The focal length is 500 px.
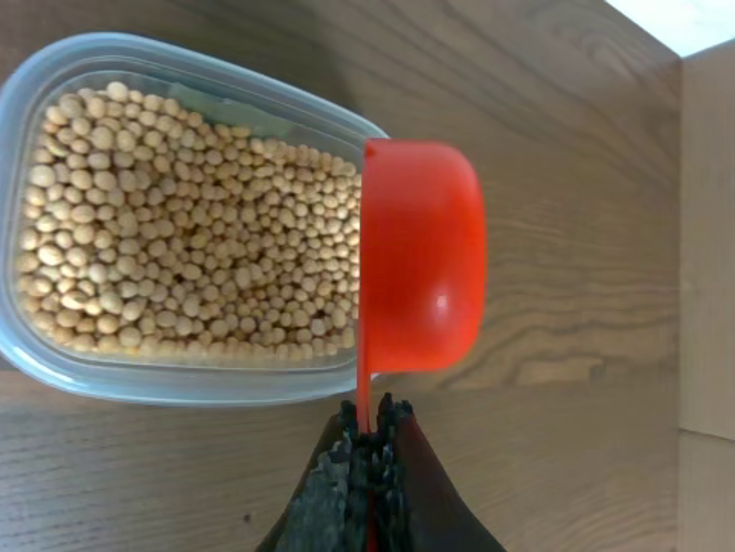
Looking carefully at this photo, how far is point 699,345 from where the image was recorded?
535mm

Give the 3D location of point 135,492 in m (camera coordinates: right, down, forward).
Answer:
(-0.104, 0.097, 0.220)

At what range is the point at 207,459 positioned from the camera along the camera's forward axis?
240 millimetres

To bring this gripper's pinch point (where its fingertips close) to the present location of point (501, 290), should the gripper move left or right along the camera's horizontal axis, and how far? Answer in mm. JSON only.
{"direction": "right", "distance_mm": 103}

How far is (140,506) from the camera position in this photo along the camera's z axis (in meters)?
0.221

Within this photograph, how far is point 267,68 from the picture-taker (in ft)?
0.870

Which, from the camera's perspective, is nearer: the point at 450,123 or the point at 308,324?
the point at 308,324

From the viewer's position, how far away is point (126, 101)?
170 millimetres

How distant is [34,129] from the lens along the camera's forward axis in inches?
5.81

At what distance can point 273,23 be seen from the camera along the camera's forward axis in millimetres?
268

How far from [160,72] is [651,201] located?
0.517 meters

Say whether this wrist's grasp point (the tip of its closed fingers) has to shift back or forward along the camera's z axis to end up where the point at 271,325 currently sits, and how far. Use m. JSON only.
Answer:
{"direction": "forward", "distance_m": 0.113}

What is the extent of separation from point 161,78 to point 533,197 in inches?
12.28

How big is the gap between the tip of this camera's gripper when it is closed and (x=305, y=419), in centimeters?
18.7

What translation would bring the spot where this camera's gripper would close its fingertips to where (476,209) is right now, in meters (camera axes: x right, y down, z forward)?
(0.024, -0.048, 0.006)

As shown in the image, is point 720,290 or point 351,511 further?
point 720,290

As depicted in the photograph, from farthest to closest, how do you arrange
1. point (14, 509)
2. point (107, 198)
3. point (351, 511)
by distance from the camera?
point (14, 509) → point (107, 198) → point (351, 511)

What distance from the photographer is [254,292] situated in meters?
0.205

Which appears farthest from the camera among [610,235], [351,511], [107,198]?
[610,235]

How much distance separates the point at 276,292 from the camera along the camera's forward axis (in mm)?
210

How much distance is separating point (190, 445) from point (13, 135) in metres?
0.156

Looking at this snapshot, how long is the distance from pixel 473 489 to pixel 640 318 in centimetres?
27.5

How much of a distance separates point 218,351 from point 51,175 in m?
0.082

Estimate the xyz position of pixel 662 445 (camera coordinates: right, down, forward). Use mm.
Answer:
(309, 177, 524)

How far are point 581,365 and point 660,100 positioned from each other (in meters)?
0.324

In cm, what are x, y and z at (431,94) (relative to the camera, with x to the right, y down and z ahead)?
(4.3, -12.4, 33.9)
